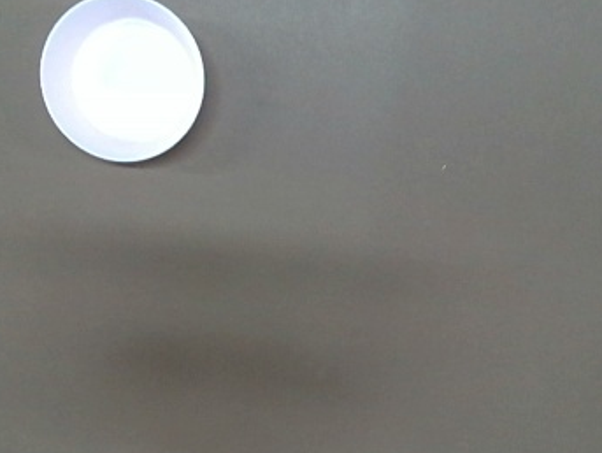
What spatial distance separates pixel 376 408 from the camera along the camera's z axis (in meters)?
0.59

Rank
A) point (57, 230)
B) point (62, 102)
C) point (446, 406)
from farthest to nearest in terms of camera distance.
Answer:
point (446, 406) → point (57, 230) → point (62, 102)

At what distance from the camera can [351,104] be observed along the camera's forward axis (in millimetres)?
545

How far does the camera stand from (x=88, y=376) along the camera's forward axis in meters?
0.57

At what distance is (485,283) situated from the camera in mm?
579

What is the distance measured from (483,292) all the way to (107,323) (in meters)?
0.32

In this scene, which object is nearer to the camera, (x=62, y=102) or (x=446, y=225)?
(x=62, y=102)

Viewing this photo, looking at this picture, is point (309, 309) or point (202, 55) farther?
point (309, 309)

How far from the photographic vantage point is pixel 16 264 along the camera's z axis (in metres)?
0.55

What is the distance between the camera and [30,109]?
53.1cm

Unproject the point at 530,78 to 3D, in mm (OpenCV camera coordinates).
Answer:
(178, -115, 549)

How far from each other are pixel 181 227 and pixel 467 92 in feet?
0.82

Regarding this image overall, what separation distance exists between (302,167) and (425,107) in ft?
0.35

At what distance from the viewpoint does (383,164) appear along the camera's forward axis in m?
0.56

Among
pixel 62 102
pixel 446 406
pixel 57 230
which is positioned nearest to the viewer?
pixel 62 102

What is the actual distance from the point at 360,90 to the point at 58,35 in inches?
9.18

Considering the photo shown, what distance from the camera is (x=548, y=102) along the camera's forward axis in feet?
1.82

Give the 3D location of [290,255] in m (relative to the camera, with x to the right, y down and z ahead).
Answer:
(-0.009, 0.024, 0.565)

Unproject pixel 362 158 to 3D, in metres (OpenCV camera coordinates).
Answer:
(0.048, -0.054, 0.553)

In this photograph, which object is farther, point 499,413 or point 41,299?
point 499,413

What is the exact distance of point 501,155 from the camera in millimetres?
559

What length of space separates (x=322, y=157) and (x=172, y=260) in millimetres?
149

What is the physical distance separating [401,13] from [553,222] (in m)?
0.21
